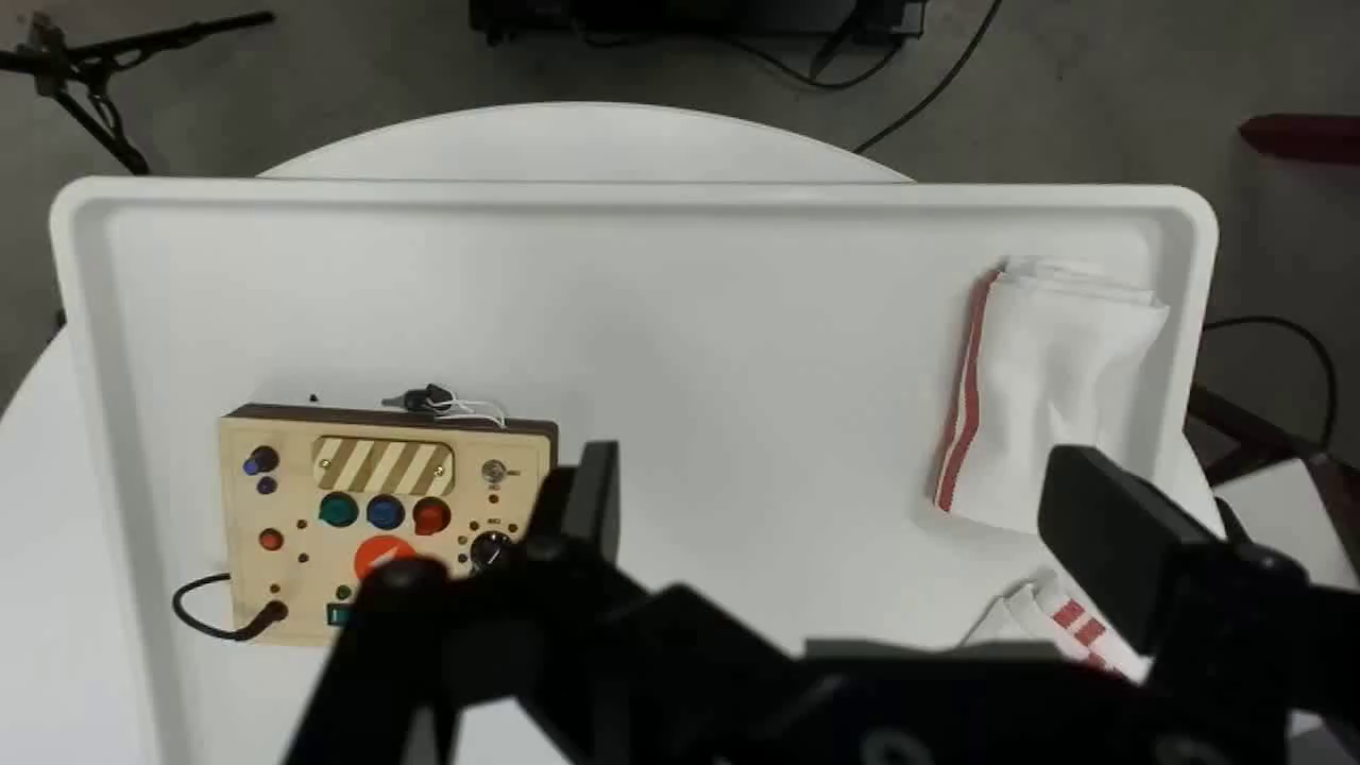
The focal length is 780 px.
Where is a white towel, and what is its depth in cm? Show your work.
Location: (1065, 325)
Endpoints: (1009, 527), (1081, 265)
Size in pixels = sqrt((1081 - 1009)^2 + (527 - 265)^2) = 272 px
Real size: about 16.4 cm
Depth = focal length * real size / size in pixels = 780 * 16.4 / 272 = 47.0 cm
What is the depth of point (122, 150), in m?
1.19
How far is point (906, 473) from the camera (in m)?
0.50
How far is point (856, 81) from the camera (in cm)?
124.4
